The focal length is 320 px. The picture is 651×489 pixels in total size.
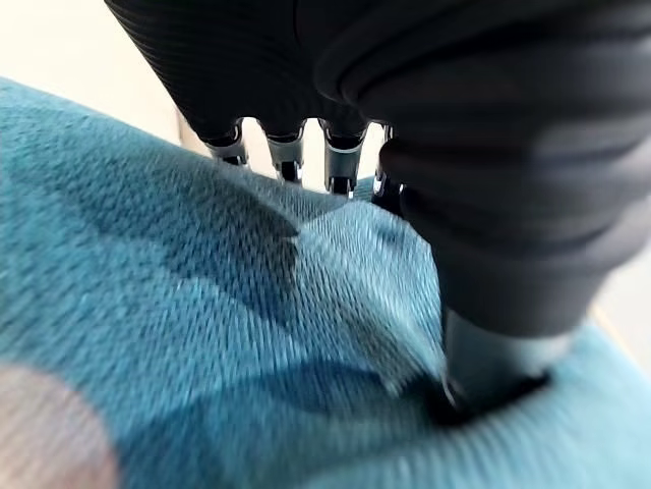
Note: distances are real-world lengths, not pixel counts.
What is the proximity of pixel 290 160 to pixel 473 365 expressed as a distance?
5.15 inches

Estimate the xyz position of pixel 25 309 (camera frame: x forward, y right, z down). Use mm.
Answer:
(87, -84, 13)

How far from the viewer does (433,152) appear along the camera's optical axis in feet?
0.209

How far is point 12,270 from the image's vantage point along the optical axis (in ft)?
0.302

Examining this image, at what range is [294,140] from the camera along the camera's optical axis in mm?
154

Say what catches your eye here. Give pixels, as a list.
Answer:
- teal woven cushion (204, 337)

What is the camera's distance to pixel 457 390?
3.70 inches

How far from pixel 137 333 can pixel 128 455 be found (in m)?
0.030

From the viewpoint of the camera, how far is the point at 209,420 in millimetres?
81

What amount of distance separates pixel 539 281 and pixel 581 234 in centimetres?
1.1

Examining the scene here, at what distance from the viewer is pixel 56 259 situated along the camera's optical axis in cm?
9.6

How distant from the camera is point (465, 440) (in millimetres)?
69

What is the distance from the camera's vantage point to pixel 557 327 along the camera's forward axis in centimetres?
7.1

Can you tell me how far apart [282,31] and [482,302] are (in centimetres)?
7.6

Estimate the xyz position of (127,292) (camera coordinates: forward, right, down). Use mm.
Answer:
(95, -61, 9)
